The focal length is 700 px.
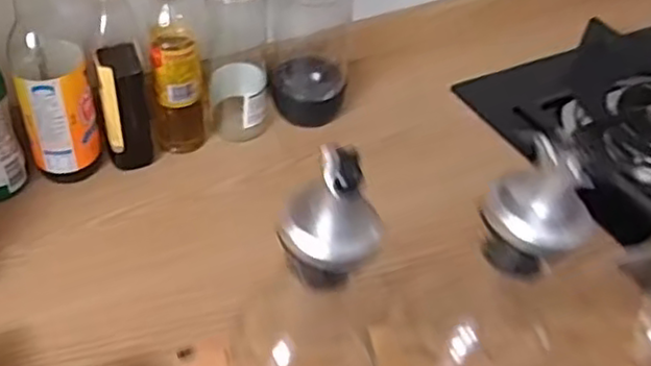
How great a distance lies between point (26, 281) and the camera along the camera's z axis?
0.655 m

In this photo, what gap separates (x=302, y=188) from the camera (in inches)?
31.94

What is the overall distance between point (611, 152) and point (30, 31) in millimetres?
627

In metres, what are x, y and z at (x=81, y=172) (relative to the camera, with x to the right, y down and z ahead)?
(-0.273, -0.010, 0.750)

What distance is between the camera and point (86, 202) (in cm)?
73.2

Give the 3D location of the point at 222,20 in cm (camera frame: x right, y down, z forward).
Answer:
(-10.8, -17.2, 72.1)

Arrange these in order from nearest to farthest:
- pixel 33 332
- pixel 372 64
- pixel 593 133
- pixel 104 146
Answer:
pixel 33 332, pixel 104 146, pixel 593 133, pixel 372 64

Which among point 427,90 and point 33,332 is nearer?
point 33,332

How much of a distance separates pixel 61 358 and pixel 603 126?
0.617 m

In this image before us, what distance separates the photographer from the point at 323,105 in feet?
2.790

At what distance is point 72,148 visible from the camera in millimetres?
702

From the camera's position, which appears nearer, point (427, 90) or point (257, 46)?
point (257, 46)

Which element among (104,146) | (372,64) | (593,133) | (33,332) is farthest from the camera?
(372,64)

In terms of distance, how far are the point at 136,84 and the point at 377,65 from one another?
34.1 centimetres

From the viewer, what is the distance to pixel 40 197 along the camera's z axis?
28.43 inches

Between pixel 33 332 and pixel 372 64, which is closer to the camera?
pixel 33 332

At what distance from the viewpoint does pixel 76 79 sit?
2.174 feet

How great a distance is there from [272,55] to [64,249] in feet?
1.025

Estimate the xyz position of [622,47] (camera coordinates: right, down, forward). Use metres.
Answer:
(0.349, -0.169, 0.929)

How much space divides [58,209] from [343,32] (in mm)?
366

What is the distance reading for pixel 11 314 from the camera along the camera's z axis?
0.626m

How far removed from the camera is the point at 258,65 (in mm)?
786

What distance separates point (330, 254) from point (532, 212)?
0.236 feet
